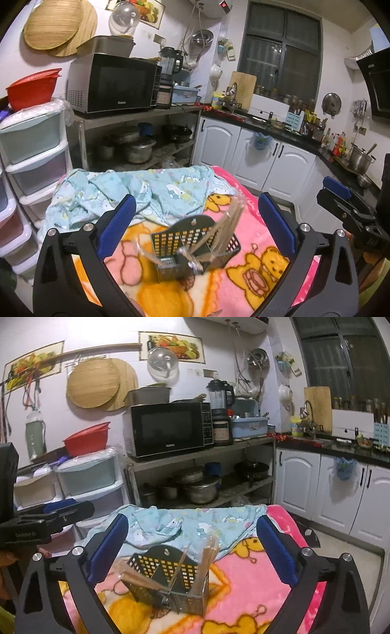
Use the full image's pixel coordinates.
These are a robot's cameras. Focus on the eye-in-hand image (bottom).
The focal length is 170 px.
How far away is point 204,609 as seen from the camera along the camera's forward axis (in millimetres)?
261

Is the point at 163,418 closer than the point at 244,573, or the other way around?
the point at 244,573

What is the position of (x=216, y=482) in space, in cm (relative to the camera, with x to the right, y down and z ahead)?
(13.4, 4.3, 102.8)

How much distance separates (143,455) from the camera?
786 mm

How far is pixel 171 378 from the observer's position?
1.11 metres

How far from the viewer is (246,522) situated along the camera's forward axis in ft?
1.80

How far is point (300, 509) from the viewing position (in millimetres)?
1225

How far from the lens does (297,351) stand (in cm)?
117.7

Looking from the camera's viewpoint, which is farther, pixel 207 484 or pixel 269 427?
pixel 269 427

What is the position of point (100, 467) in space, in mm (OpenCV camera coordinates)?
(-459, -36, 709)

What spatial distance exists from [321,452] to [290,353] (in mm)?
1263

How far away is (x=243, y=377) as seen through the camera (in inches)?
56.18

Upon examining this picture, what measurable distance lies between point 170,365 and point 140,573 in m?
1.20

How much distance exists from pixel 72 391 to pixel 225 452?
1351 mm

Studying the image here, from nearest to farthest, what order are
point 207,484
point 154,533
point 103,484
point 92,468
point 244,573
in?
point 244,573, point 154,533, point 92,468, point 103,484, point 207,484

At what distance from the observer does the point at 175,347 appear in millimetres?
1048

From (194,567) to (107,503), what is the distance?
2.213 ft

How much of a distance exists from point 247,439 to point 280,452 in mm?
353

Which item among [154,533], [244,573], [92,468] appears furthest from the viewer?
[92,468]

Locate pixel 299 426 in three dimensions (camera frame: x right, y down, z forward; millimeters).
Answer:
(1106, -508, 1430)

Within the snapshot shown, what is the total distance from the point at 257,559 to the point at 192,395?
122.1 centimetres

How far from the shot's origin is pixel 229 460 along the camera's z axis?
1.54 metres

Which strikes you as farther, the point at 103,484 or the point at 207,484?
the point at 207,484
